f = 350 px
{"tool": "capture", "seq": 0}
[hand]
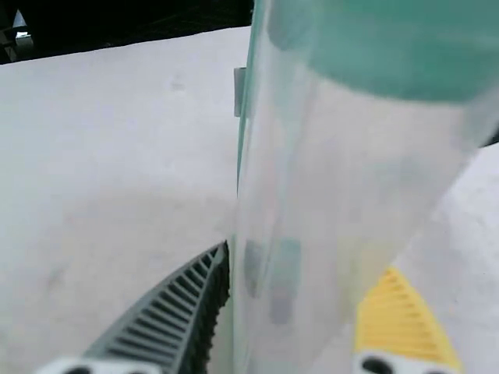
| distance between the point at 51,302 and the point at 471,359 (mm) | 264 |
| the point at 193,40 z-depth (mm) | 452 |
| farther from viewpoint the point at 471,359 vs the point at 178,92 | point at 178,92 |
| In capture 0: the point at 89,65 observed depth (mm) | 411 |
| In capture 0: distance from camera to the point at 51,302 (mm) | 229 |
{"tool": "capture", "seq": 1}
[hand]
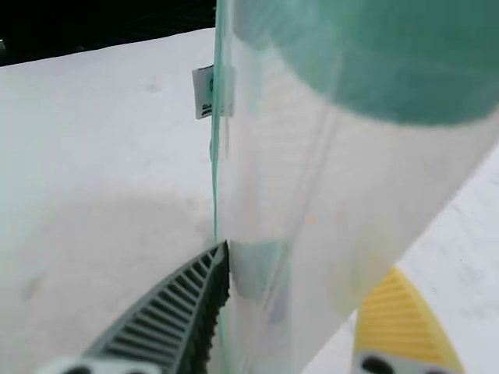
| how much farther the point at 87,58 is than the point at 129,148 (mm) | 95 |
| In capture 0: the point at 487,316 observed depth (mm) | 229 |
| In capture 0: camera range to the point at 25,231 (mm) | 264 |
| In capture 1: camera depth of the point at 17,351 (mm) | 209 |
